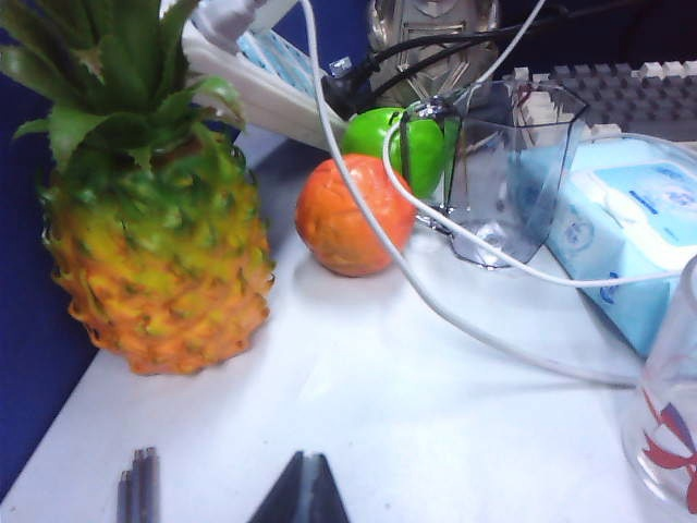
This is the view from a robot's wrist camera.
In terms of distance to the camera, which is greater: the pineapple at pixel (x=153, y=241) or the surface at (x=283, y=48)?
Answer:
the surface at (x=283, y=48)
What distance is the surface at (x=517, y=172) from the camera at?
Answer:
29.8cm
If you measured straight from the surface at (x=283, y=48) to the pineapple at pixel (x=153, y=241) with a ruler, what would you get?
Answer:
24.4cm
